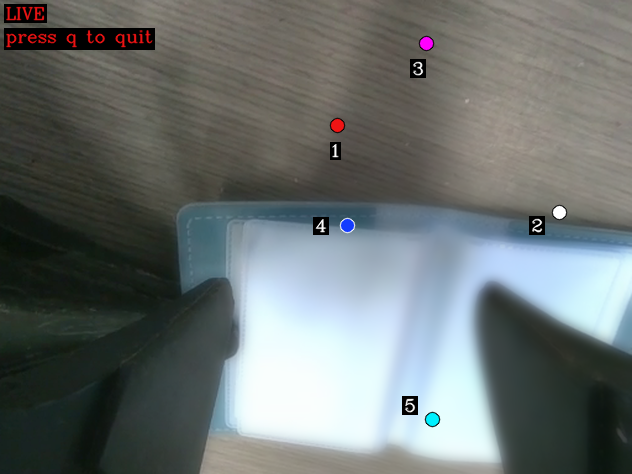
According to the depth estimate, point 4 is 6 inches from the camera.
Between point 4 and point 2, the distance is 3 inches.
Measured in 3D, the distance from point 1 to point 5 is 4 inches.
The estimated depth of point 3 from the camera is 6 inches.
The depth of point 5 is 7 inches.
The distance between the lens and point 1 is 6 inches.
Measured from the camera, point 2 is 6 inches away.
